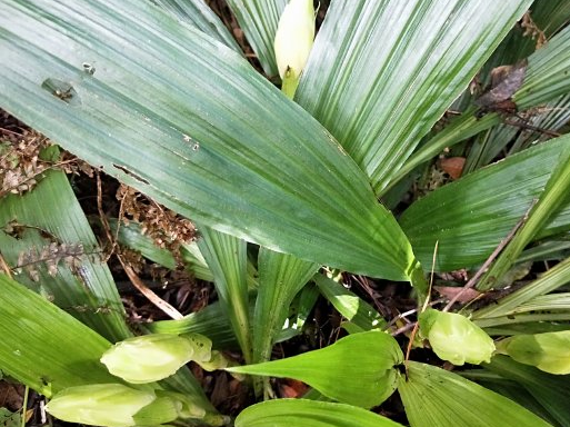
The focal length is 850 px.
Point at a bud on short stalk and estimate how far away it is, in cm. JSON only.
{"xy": [112, 406], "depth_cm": 43.0}
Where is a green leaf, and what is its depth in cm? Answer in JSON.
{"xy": [342, 369], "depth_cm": 41.2}
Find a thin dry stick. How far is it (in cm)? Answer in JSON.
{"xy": [128, 268], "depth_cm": 54.0}
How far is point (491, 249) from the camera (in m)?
0.50
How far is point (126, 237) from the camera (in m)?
0.56
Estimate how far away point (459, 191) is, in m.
0.51
